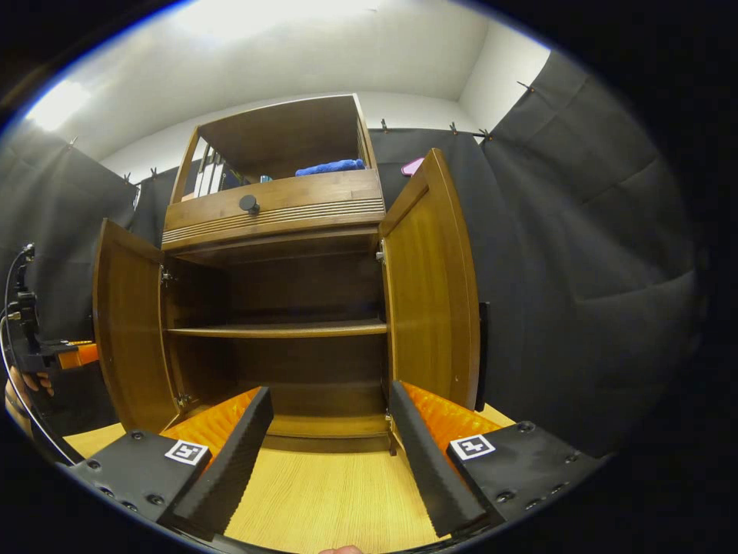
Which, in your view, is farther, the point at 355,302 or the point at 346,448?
the point at 355,302

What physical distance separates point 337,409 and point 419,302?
548 millimetres

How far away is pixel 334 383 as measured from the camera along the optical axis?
812mm

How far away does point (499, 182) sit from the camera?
1076 mm

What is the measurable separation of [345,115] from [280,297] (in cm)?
82.6

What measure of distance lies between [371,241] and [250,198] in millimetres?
318

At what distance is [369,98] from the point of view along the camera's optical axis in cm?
156.1

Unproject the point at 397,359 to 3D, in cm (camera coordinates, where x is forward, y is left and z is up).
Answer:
(45.6, -5.9, -18.1)

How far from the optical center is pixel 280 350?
817mm

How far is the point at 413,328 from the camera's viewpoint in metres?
0.358

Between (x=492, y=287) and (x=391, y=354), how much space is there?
0.714 metres

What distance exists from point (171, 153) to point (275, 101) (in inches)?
45.82

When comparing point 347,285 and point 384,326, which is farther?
point 347,285

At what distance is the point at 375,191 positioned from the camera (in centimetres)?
53.2

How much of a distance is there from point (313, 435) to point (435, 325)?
504 mm

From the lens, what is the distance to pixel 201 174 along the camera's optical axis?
0.623m

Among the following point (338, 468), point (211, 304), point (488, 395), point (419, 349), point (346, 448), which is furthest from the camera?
point (488, 395)

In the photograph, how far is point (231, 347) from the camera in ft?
2.555

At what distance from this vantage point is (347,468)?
415 mm

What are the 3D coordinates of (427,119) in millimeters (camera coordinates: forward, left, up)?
(1521, -517, 1369)

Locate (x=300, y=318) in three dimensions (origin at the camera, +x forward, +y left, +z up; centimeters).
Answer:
(82.8, 23.8, -16.8)

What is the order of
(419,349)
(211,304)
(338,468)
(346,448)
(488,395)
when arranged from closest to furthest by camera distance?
(419,349) → (338,468) → (346,448) → (211,304) → (488,395)

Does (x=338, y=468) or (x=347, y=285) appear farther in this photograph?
(x=347, y=285)
